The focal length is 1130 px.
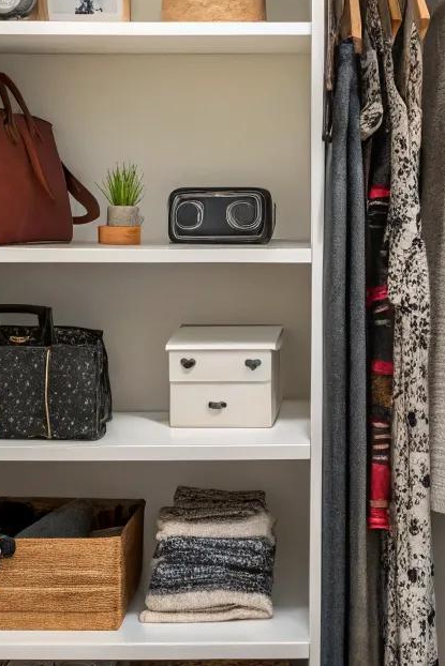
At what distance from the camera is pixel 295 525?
228 centimetres

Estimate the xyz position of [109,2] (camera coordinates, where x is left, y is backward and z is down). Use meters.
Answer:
(0.22, -2.21, -0.64)

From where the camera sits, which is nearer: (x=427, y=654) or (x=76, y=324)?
(x=427, y=654)

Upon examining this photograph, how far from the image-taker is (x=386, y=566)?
1.95 metres

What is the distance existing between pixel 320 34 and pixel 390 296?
0.44 metres

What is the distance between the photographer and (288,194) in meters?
2.24

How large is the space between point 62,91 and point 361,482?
0.98m

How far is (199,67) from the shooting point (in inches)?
87.9

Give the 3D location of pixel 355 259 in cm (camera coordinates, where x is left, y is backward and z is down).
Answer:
(-22, -187, -12)

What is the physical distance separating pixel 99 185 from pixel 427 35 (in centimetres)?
70

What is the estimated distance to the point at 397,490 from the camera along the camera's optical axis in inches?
75.1

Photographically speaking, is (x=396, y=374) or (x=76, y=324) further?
(x=76, y=324)

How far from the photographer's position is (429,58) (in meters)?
2.00

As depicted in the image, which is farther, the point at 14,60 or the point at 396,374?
the point at 14,60

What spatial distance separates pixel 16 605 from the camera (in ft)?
6.38

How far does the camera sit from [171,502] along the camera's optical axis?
91.6 inches

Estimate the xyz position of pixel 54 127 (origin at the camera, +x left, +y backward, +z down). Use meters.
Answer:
(0.33, -2.26, -0.41)

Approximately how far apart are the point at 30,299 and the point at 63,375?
16.8 inches

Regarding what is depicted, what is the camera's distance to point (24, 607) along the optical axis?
1943mm

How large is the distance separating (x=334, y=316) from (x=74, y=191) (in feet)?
1.78

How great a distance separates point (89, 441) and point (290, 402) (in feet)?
1.52
